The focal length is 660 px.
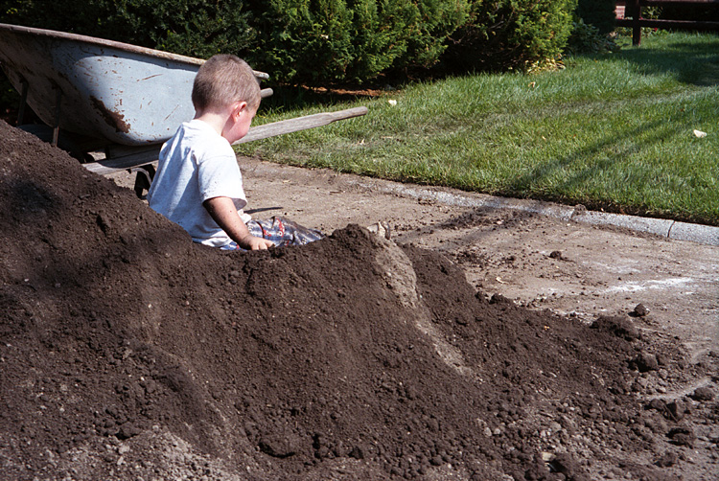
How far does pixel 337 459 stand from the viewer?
2176 mm

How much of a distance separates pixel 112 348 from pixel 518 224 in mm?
3309

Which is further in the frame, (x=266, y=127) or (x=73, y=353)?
(x=266, y=127)

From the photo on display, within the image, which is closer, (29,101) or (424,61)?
(29,101)

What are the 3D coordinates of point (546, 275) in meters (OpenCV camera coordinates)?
(1.12, 0.21, 3.95)

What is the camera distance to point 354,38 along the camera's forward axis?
833 centimetres

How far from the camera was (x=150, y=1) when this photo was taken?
6.90m

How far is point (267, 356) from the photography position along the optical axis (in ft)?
7.90

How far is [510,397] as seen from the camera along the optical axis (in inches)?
99.5

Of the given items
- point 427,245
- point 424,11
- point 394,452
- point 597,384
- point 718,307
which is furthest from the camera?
point 424,11

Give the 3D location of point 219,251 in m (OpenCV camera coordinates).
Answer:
(-0.58, 0.05, 2.76)

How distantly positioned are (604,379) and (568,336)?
0.27 m

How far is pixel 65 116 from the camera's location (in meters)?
4.66

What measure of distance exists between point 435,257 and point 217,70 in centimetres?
138

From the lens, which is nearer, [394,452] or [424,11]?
[394,452]

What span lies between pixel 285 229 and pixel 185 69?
5.68 ft

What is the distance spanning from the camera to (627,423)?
249cm

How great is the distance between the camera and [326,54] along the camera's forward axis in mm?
8102

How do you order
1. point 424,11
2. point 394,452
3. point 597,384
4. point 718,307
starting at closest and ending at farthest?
point 394,452, point 597,384, point 718,307, point 424,11

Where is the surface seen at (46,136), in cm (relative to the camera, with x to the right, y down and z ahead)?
(-223, -74, 472)

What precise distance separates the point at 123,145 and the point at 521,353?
3311mm

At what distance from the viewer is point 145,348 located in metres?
2.28

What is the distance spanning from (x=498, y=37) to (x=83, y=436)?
30.4ft
